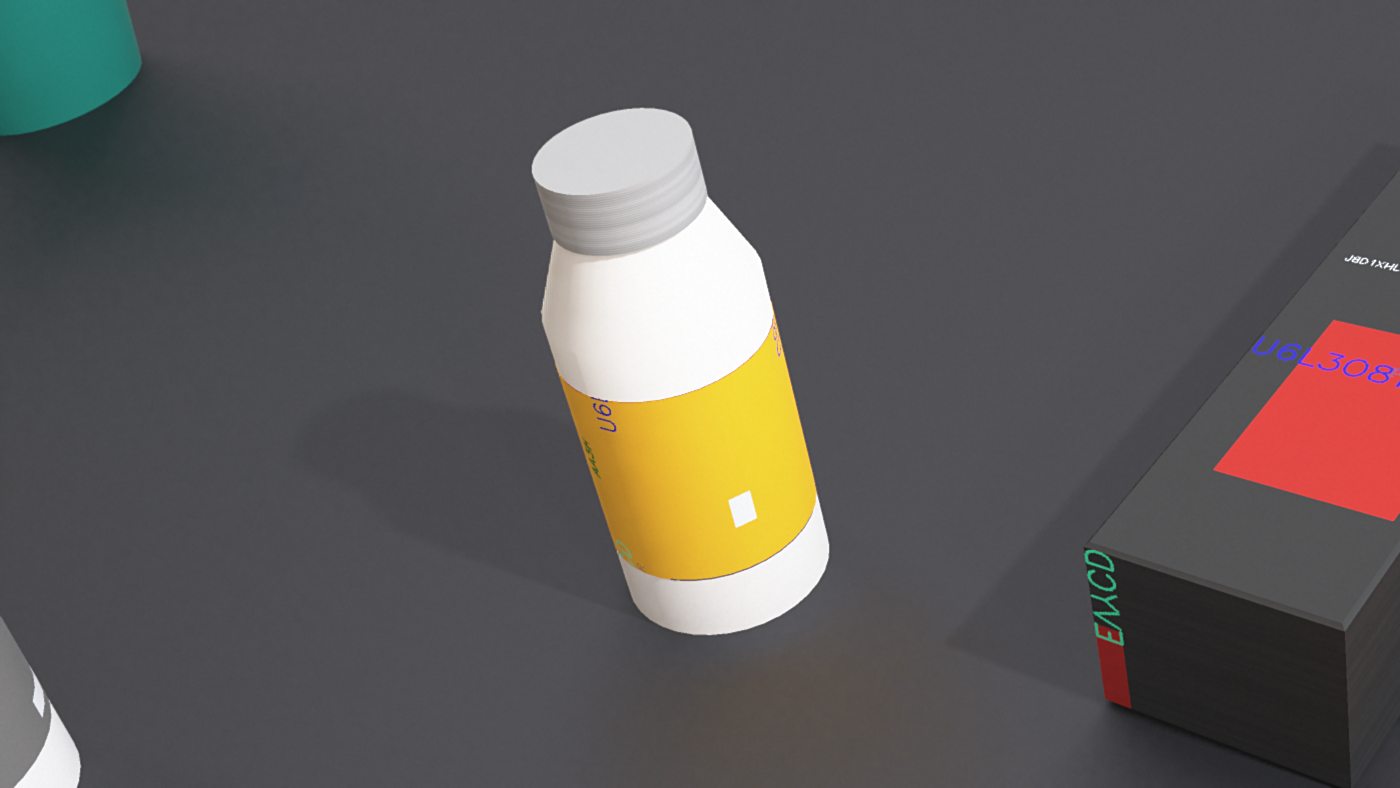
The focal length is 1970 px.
Q1. distance camera the bottle at pixel (x=676, y=378)
Give it in mm. Format: JSON
A1. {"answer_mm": 363}

Q2. What's the camera-distance offset of the point at (x=24, y=95) beyond the point at (x=305, y=472) in mm? Format: JSON
A2. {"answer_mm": 189}

Q3. How far does the point at (x=983, y=511) lie from the point of view of this shot in mm? Format: JSON
A3. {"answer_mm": 413}

Q4. Which object lies further away from the lens, the point at (x=651, y=565) or the point at (x=1151, y=188)? Format: JSON
A4. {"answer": "point at (x=1151, y=188)"}

Q5. Along the viewing direction, how far away is the point at (x=162, y=588) in mm? Format: JSON
A5. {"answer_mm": 454}

Q6. How far does the camera sit from the point at (x=95, y=50) in mm? Format: JSON
A6. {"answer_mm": 673}

